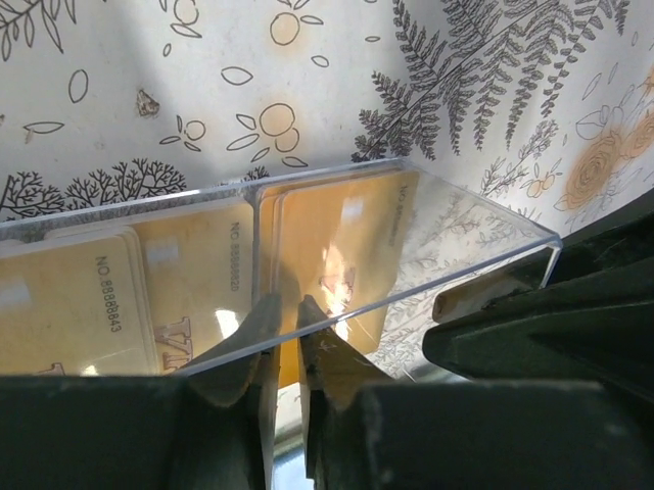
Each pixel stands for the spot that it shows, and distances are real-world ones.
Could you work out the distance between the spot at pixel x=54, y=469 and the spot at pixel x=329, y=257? 12.6cm
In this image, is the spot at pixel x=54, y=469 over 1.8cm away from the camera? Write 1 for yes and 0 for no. 1
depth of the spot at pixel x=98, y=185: 10.8cm
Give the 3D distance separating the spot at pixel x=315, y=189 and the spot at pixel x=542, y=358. 8.5cm
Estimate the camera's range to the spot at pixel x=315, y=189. 14.4cm
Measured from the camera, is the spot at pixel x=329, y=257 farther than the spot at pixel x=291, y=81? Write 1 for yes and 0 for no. 1
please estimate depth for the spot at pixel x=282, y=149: 13.3cm
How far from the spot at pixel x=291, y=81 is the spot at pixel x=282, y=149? 2.0cm
